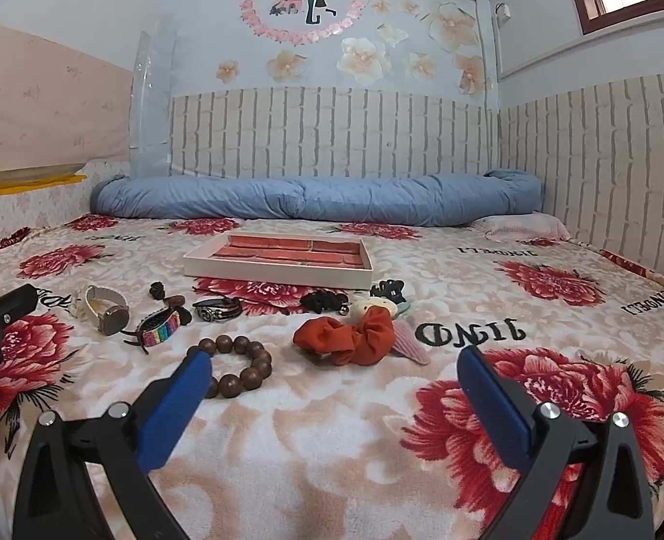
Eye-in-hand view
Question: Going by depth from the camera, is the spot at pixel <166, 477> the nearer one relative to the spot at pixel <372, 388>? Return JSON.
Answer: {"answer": true}

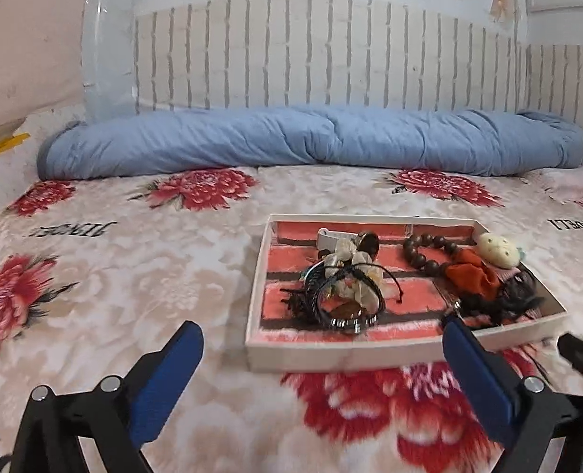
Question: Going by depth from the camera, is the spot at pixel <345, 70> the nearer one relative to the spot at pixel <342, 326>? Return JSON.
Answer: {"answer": false}

